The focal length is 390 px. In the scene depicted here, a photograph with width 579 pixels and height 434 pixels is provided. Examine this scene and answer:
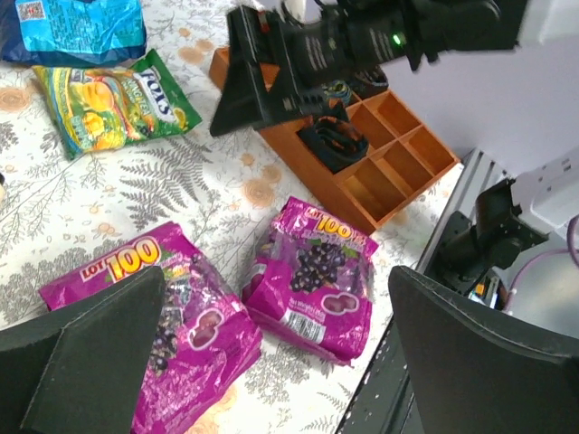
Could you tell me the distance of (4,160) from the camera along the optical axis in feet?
1.342

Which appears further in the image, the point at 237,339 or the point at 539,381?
the point at 237,339

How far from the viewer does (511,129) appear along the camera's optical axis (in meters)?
0.735

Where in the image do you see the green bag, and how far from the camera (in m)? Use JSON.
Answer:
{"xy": [111, 99], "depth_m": 0.465}

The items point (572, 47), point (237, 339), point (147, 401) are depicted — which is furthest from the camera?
point (572, 47)

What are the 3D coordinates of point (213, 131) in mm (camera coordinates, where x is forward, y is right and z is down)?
(399, -79, -88)

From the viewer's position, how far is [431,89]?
76.8 centimetres

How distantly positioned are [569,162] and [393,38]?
24.8 centimetres

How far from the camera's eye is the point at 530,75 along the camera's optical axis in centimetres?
66.7

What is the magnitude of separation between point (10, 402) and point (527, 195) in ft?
1.678

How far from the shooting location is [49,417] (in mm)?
74

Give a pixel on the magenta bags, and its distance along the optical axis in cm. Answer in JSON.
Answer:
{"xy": [310, 280], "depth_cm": 42.4}

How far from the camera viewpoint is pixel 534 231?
0.461 metres

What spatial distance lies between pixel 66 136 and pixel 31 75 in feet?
0.389

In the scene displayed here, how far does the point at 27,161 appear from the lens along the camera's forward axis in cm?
41.8

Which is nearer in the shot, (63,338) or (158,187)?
(63,338)

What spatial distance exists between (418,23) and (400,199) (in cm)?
28.6

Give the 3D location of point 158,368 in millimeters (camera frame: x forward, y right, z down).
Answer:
(304, -104, 120)

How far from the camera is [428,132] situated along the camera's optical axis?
2.195 feet
